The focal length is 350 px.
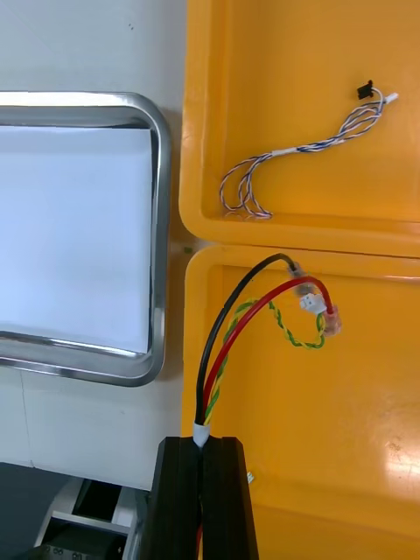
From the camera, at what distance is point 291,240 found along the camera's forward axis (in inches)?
9.24

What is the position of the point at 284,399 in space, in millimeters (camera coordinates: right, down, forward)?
(79, 115, 332)

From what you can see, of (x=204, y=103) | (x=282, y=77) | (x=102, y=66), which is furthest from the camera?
(x=102, y=66)

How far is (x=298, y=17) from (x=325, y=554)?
18.46 inches

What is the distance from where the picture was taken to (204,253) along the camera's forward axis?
0.816ft

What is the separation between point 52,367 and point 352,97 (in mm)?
358

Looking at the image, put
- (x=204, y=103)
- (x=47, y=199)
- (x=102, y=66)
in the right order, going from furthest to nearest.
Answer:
(x=47, y=199), (x=102, y=66), (x=204, y=103)

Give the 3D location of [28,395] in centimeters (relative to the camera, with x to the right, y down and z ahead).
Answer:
(-20.1, 13.4, 39.6)

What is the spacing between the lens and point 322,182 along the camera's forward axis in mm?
282

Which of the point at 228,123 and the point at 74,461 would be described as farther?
the point at 74,461

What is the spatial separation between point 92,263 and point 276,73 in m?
0.232

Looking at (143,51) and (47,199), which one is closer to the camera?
(143,51)

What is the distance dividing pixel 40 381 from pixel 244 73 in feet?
1.219

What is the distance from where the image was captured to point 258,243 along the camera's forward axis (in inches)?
9.42

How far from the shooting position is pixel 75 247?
0.336 metres

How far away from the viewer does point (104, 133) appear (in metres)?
0.304

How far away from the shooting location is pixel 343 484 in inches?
13.38

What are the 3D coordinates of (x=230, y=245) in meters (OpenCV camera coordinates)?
(0.020, -0.024, 0.244)

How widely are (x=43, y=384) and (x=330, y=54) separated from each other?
0.422 meters

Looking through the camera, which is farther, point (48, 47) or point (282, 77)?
point (48, 47)

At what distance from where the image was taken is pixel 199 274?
0.253 m

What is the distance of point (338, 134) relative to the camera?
268 millimetres

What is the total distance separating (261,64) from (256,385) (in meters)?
0.280
